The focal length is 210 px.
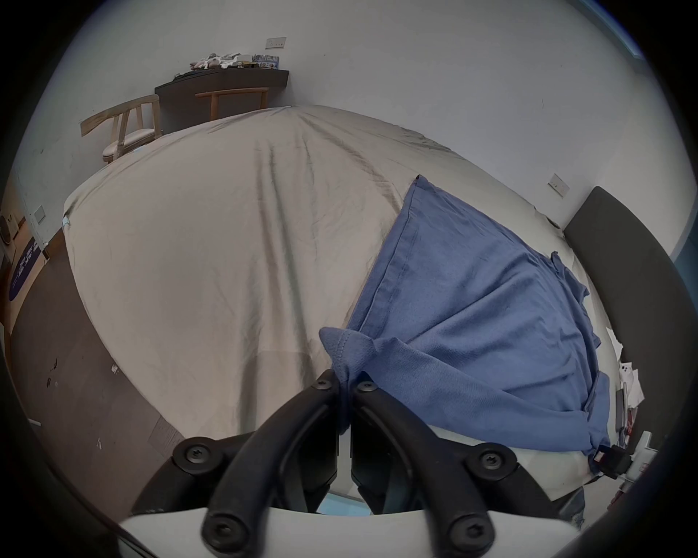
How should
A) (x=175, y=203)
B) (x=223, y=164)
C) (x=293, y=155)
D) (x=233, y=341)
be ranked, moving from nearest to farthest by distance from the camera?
1. (x=233, y=341)
2. (x=175, y=203)
3. (x=223, y=164)
4. (x=293, y=155)

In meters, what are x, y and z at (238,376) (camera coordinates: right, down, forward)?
(-0.077, 0.067, 0.121)

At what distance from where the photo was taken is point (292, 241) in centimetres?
21.2

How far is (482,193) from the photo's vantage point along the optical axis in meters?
0.581

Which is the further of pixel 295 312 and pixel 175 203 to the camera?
pixel 175 203

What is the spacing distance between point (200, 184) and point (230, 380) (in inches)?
11.47

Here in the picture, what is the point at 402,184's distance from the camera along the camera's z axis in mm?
384

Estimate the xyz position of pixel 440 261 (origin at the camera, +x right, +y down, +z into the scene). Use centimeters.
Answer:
(11.9, -2.5, 25.2)

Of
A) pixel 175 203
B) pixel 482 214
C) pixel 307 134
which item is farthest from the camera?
pixel 307 134

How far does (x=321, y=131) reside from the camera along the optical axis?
0.533m

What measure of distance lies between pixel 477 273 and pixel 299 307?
0.775 ft

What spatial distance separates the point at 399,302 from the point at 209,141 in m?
0.564

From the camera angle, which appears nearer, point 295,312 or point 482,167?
point 295,312

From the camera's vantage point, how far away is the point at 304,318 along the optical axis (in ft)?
0.536

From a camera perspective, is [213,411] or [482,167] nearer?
[213,411]

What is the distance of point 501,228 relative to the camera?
392mm

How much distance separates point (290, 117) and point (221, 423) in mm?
917

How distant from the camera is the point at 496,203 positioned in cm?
56.6

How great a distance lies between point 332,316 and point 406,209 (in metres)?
0.225

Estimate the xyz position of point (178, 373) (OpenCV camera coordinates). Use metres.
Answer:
(-0.122, 0.068, 0.105)

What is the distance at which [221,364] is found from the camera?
0.398ft

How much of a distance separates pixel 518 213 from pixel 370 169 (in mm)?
679

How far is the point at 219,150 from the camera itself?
1.078 ft
